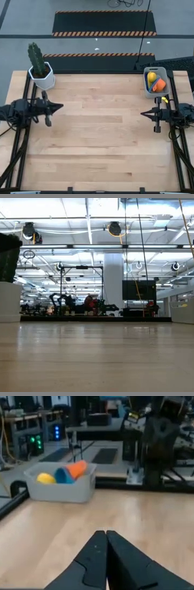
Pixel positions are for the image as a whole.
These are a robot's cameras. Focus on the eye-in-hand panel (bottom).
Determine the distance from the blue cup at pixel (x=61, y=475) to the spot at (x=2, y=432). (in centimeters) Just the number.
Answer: 423.6
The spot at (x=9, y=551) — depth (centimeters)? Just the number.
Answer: 43.0
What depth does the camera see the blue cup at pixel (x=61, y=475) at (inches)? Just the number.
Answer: 26.4
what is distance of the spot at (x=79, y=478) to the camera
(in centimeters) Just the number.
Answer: 61.5
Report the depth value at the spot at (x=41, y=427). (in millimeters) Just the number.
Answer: 5458
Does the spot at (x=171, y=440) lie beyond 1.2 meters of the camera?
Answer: no
